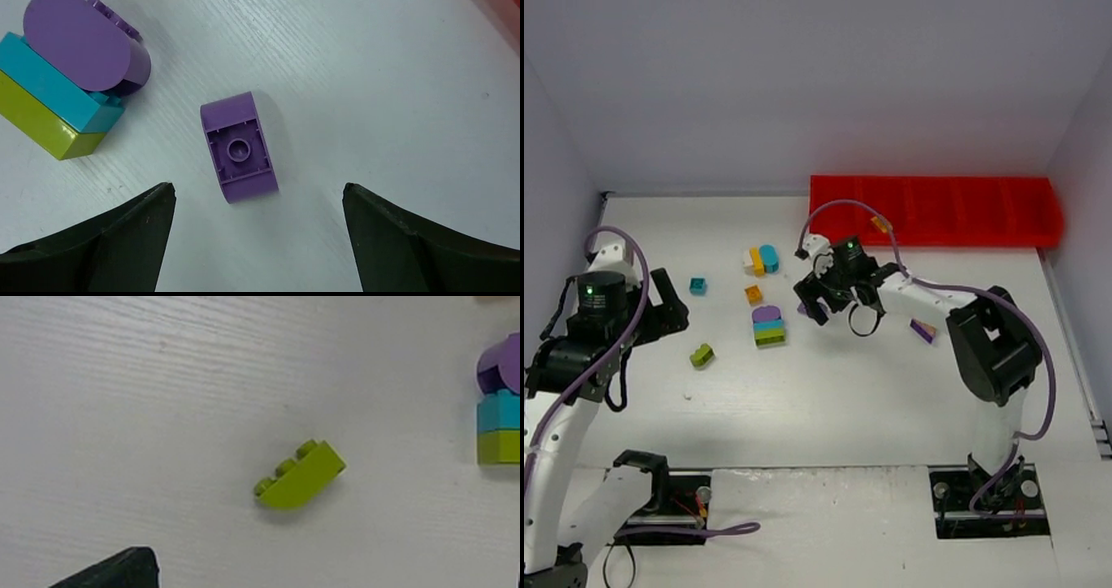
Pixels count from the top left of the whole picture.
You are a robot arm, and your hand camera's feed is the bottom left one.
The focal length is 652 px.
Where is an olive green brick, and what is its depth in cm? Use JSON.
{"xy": [299, 475], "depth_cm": 34.2}
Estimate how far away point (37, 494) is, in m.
0.342
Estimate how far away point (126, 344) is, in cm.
35.5
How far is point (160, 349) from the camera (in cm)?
35.9
